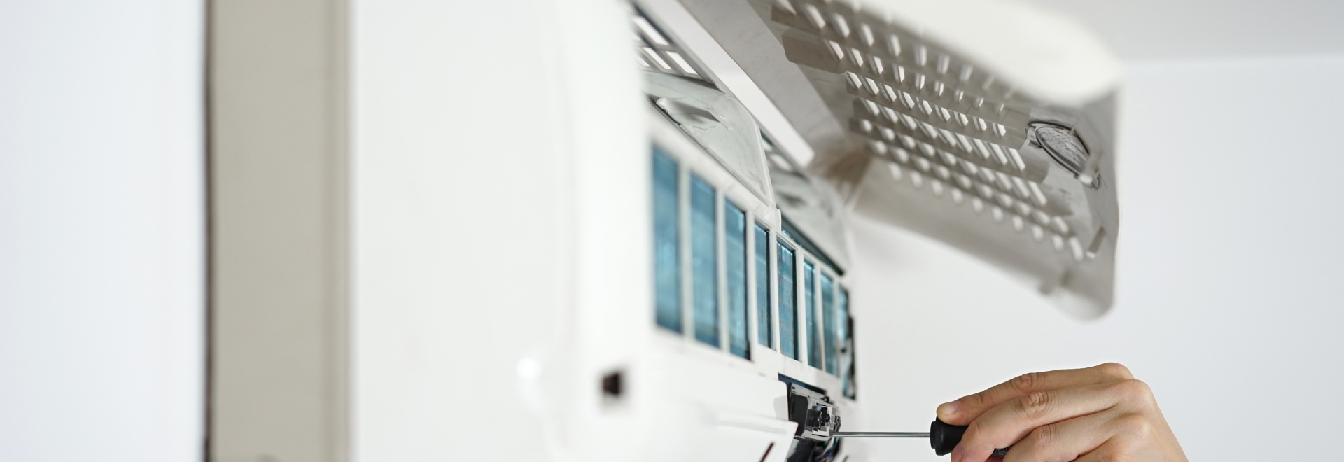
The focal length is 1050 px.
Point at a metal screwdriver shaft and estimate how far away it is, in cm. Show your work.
Position in the image: (879, 434)
Edges: (832, 434), (927, 434)
Span in the image = 927 - 832 = 95 px
Physical span ~ 5.0 cm
Depth = focal length * physical span / span in the image = 1050 * 5.0 / 95 = 55.3 cm
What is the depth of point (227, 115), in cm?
41.7
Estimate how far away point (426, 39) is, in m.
0.334
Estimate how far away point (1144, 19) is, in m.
0.740
